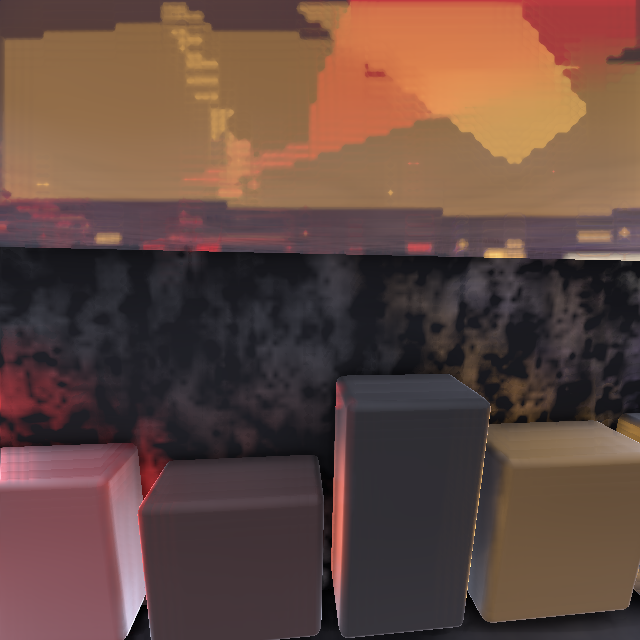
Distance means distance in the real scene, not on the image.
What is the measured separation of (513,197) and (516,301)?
0.372 m

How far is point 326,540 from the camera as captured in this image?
0.410m

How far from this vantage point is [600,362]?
1.310 ft

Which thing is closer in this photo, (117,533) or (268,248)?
(268,248)

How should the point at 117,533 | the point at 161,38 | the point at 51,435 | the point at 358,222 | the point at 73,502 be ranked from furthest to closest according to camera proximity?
the point at 51,435, the point at 117,533, the point at 73,502, the point at 358,222, the point at 161,38

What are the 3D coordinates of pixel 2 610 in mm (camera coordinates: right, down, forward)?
(-338, 309, 310)

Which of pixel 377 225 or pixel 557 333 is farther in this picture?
pixel 557 333

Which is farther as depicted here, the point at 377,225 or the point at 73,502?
the point at 73,502

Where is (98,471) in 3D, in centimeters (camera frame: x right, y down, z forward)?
(-23.4, 16.0, 30.8)

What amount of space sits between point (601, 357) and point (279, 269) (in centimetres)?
44.9

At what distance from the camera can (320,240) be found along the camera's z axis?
0.173 m

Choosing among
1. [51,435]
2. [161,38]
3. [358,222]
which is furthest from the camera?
[51,435]

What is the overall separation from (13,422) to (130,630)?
30.2 cm

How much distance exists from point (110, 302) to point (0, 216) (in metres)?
0.256

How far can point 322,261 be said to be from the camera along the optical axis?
0.341 metres

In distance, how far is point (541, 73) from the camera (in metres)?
0.024

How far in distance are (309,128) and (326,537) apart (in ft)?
1.633

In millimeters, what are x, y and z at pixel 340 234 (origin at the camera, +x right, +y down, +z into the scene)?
(10, -41, 140)

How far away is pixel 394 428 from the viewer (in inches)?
11.70

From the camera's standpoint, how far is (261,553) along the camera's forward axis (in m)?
0.315

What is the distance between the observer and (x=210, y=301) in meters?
0.337

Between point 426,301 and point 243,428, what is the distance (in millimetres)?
280

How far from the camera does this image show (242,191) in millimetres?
63
